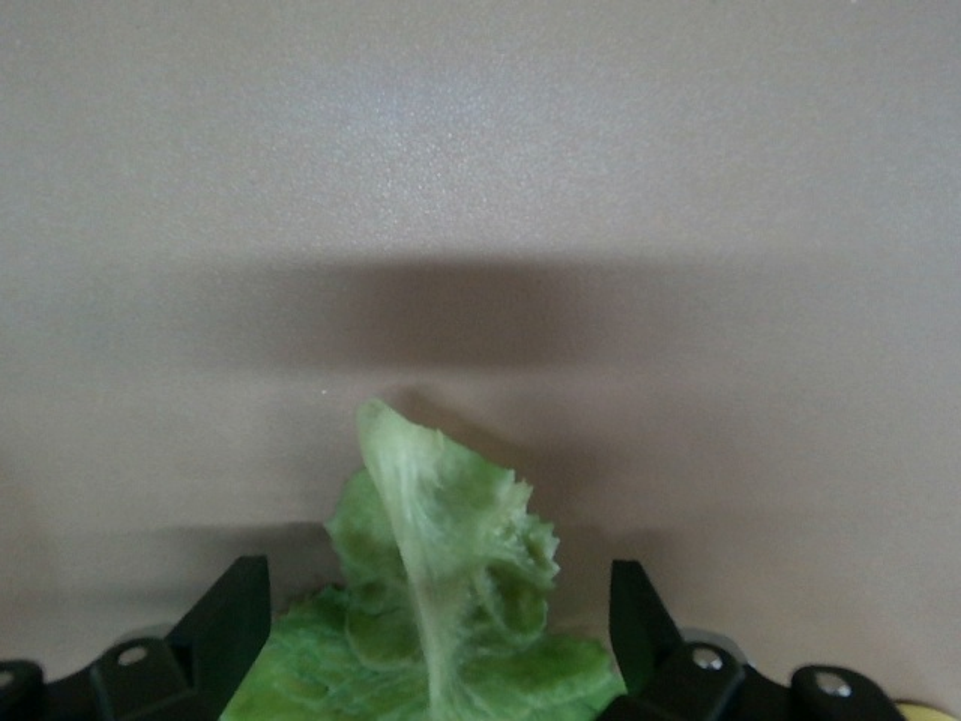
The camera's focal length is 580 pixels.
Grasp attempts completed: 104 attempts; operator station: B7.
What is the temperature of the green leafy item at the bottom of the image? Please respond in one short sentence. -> The temperature of the green leafy item cannot be determined from the photograph.
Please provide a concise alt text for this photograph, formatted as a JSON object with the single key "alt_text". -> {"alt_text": "A green, leafy piece of produce resembling lettuce between two black gripper jaws, against a plain beige surface."}
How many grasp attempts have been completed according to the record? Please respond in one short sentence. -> According to the record, 104 grasp attempts have been completed.
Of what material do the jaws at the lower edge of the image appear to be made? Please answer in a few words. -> Apparently black plastic
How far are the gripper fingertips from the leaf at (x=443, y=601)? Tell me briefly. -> Estimated at 1.7 centimeters.
